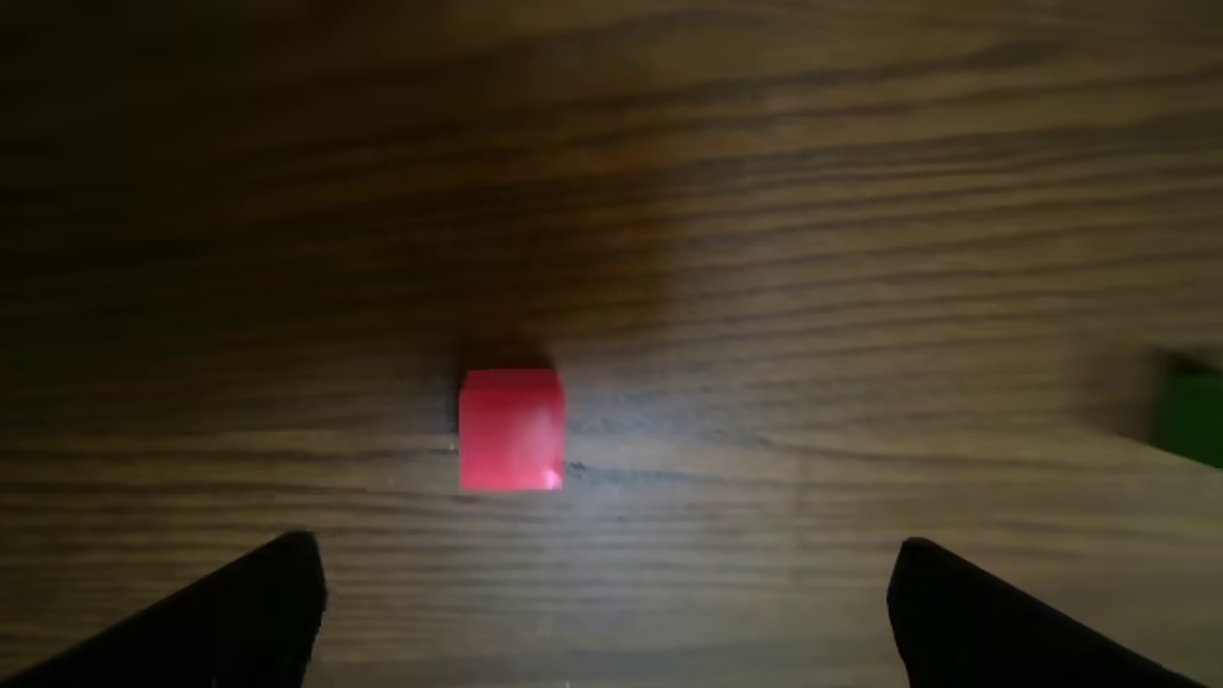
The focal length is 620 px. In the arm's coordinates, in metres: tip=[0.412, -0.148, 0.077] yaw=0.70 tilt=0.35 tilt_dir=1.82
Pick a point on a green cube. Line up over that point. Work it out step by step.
Green cube: pixel (1195, 406)
Spot straight below the gripper: (566, 450)
Error right in the image: about 0.205 m
Error up in the image: about 0.008 m
Image right, in the arm's axes = (cos(yaw), sin(yaw)) = (cos(0.70), sin(0.70)) = (0.765, 0.644)
Image up, in the arm's axes = (-sin(yaw), cos(yaw)) = (-0.644, 0.765)
Move = error right * image right + error up * image up = 0.205 * (0.765, 0.644) + 0.008 * (-0.644, 0.765) = (0.152, 0.138) m
Goal = tip + move = (0.412, -0.148) + (0.152, 0.138) = (0.564, -0.010) m
Length of the move = sqrt(0.152^2 + 0.138^2) = 0.205 m
Already lined up (within 0.02 m)? 0.205 >= 0.02, so no
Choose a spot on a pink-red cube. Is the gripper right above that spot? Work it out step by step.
Pink-red cube: pixel (513, 430)
Spot straight below the gripper: (566, 450)
Error right in the image: about -0.013 m
Error up in the image: about 0.006 m
Image right, in the arm's axes = (cos(yaw), sin(yaw)) = (cos(0.70), sin(0.70)) = (0.765, 0.644)
Image up, in the arm's axes = (-sin(yaw), cos(yaw)) = (-0.644, 0.765)
Move = error right * image right + error up * image up = -0.013 * (0.765, 0.644) + 0.006 * (-0.644, 0.765) = (-0.014, -0.004) m
Goal = tip + move = (0.412, -0.148) + (-0.014, -0.004) = (0.398, -0.152) m
Length of the move = sqrt((-0.014)^2 + (-0.004)^2) = 0.015 m
Lined up (within 0.02 m)? 0.015 < 0.02, so yes
